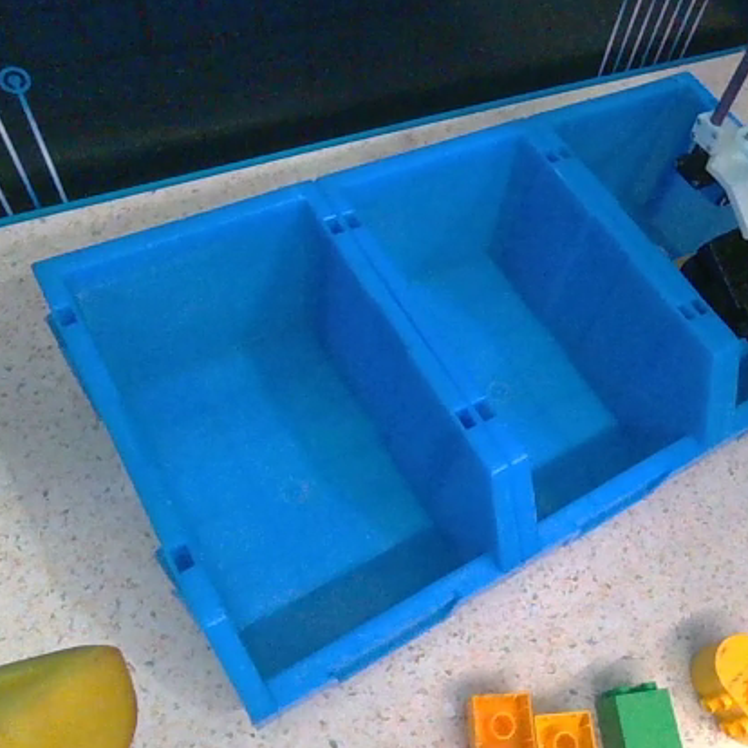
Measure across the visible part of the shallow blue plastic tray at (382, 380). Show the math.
Real span ~ 24.3 cm
Opposite edges: (344, 172), (561, 541)
Span in the image = sqrt((561 - 344)**2 + (541 - 172)**2) = 428 px
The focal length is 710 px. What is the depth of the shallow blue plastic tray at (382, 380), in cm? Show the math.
Depth = focal length * real span / span in the image = 710 * 24.3 / 428 = 40.3 cm
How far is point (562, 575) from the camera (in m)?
0.433
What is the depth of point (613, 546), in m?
0.449
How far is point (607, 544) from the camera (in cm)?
44.9
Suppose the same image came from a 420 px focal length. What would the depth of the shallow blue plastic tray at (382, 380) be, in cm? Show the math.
Depth = focal length * real span / span in the image = 420 * 24.3 / 428 = 23.8 cm
